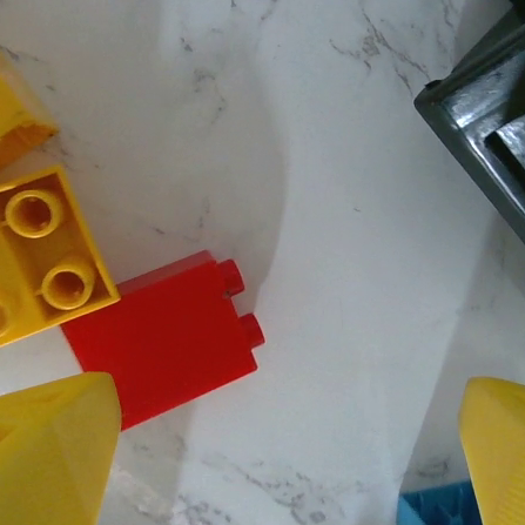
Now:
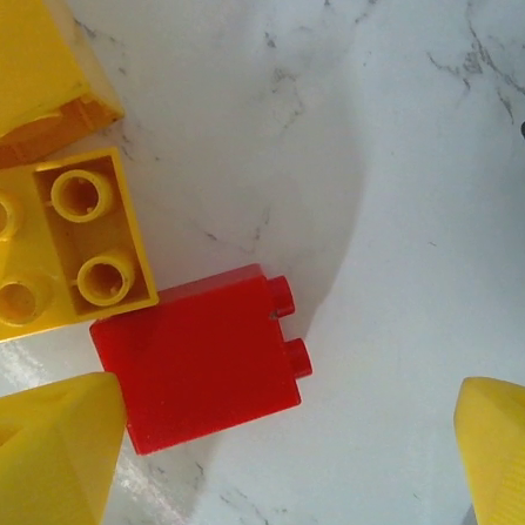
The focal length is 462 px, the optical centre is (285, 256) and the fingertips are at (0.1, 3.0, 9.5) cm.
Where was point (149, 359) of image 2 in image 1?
[119, 349]
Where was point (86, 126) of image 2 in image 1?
[25, 145]
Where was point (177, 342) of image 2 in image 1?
[143, 331]
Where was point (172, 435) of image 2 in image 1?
[145, 411]
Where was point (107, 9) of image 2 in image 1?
[26, 31]
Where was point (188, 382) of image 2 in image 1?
[157, 364]
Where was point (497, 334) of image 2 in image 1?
[423, 280]
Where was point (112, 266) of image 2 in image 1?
[72, 272]
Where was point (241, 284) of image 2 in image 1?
[193, 271]
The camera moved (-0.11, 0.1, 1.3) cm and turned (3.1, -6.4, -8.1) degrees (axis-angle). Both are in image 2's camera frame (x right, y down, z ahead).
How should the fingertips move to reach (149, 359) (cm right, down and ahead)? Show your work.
Same point in image 1: (119, 349)
Lens distortion: small
With the camera's turn undone = (119, 349) rotated by (-3.1, 6.4, 8.1) degrees = (161, 351)
Disparity in x = 161 - 149 = 12 px
Pixels from centre = 161 - 285 = -124 px
Depth = (focal length · move right - pixels from centre · move ahead) / disparity = (462 · (-0.11) - (-124) · 1.3) / 12 = (-50.82 - (-161.2)) / 12 = 110.38 / 12 = 9.2 cm
Right of the camera = (x - centre x) · depth / focal length = (149 - 285) · 9.2 / 462 = -2.7 cm
Down from the camera = (y - centre y) · depth / focal length = (359 - 256) · 9.2 / 462 = 2.1 cm
From the fingertips = (right, down, depth) - fingertips = (-2.7, 2.1, 9.2) - (0.1, 3.0, 9.5) = (-2.8, -0.9, -0.3) cm
Would closing now pinch that exact spot? maybe
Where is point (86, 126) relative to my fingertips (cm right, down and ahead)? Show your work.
Same point in image 1: (25, 145)
Lens distortion: small
With the camera's turn undone = (25, 145) rotated by (-3.1, 6.4, 8.1) degrees = (107, 146)
Disparity in x = 107 - 86 = 21 px
Pixels from centre = 107 - 285 = -178 px
Depth = (focal length · move right - pixels from centre · move ahead) / disparity = (462 · (-0.11) - (-178) · 1.3) / 21 = (-50.82 - (-231.4)) / 21 = 180.58 / 21 = 8.6 cm
Right of the camera = (x - centre x) · depth / focal length = (86 - 285) · 8.6 / 462 = -3.7 cm
Down from the camera = (y - centre y) · depth / focal length = (126 - 256) · 8.6 / 462 = -2.4 cm
From the fingertips = (right, down, depth) - fingertips = (-3.7, -2.4, 8.6) - (0.1, 3.0, 9.5) = (-3.8, -5.4, -0.9) cm
Would closing now pinch that exact spot? no
